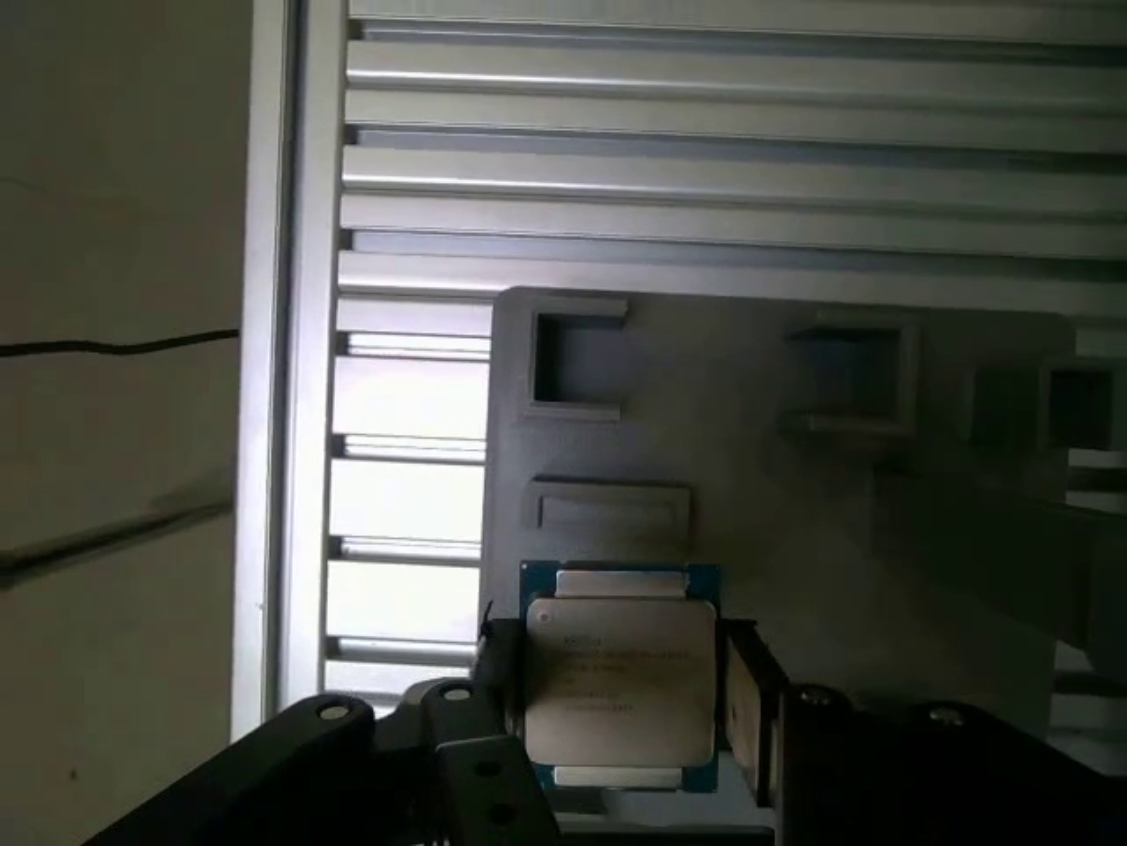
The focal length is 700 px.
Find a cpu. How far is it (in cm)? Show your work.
Location: (620, 677)
Opposite edges: (618, 789), (621, 564)
Apparent size = √((621 - 618)² + (789 - 564)²) = 225 px
Physical size ≈ 5.0 cm
Depth = focal length · physical size / apparent size = 700 · 5.0 / 225 = 15.6 cm
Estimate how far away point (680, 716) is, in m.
0.153
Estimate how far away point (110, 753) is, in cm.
114.9
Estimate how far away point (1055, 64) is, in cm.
25.8
